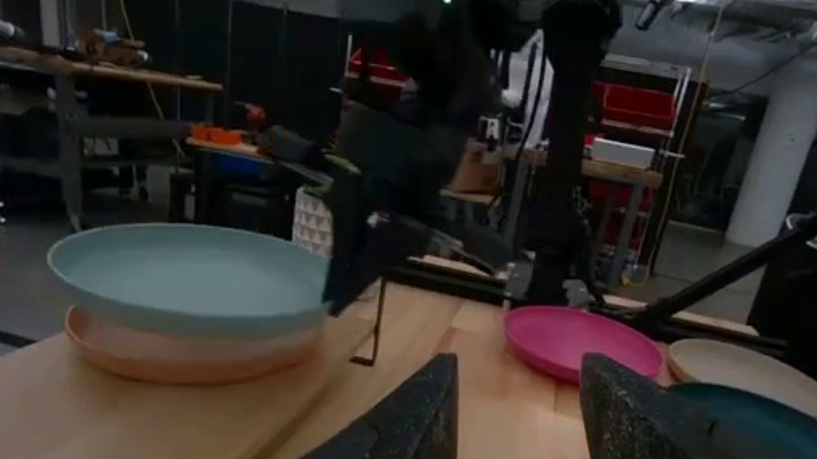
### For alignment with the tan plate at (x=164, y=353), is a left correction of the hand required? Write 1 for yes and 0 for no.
1

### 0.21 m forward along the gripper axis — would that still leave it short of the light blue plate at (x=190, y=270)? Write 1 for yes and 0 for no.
1

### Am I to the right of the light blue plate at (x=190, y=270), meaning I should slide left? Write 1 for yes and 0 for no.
1

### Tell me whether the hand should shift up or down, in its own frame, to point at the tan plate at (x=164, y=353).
down

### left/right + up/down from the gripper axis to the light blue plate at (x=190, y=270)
0.262 m left / 0.081 m down

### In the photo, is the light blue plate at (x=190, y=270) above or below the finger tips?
above

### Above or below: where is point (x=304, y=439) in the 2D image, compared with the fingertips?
below

